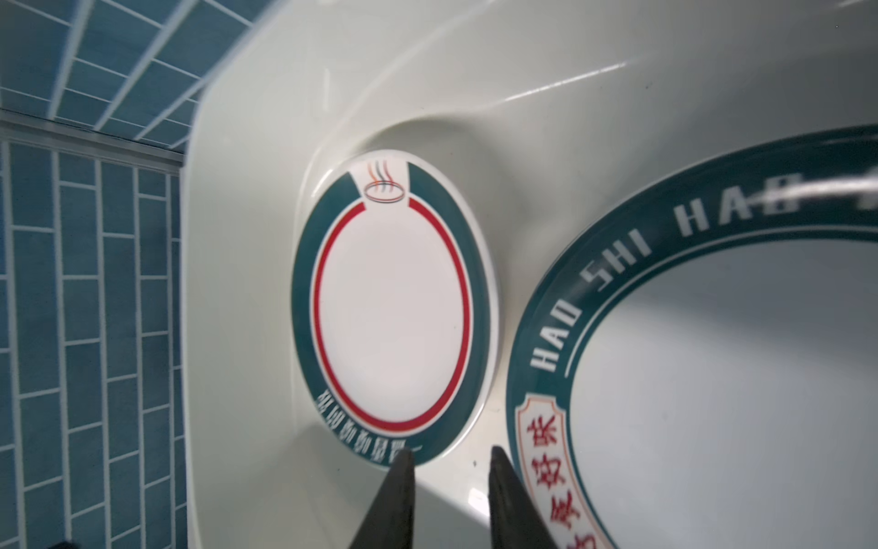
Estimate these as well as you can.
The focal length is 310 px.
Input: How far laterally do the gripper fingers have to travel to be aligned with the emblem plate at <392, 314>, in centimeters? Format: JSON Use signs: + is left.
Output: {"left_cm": 3.1}
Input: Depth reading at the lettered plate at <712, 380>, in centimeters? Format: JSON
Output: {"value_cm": 11.4}
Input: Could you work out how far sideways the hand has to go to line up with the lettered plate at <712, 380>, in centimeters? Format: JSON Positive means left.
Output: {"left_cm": -10.0}
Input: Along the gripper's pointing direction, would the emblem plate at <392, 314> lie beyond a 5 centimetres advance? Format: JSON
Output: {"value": true}
